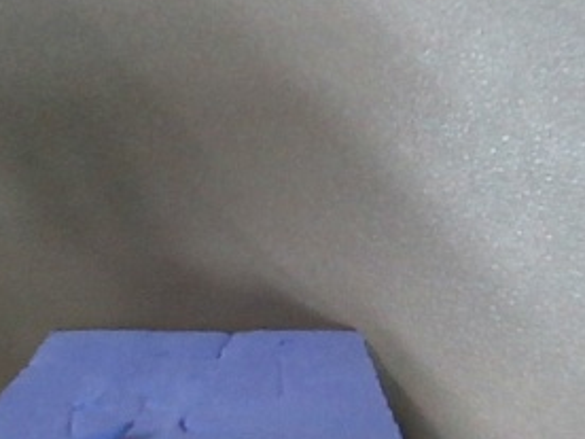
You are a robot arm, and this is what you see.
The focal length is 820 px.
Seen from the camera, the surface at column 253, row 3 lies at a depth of 15.3 centimetres.
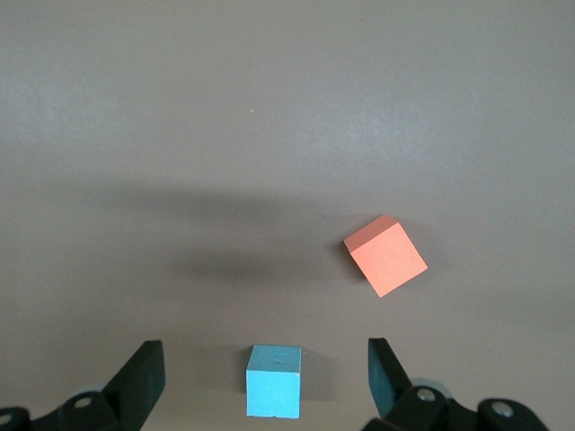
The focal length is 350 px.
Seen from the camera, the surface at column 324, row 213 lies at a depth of 41.8 centimetres.
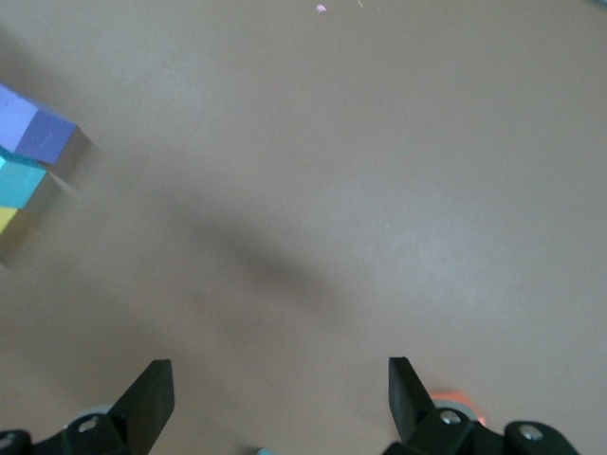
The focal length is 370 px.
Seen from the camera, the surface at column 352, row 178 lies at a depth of 41.9 centimetres.
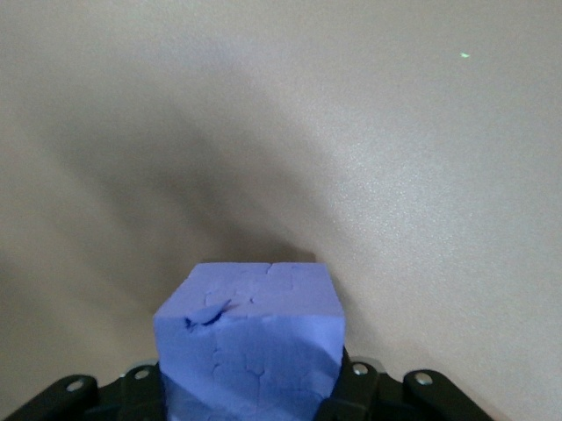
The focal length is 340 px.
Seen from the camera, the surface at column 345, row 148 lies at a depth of 16.8 centimetres.
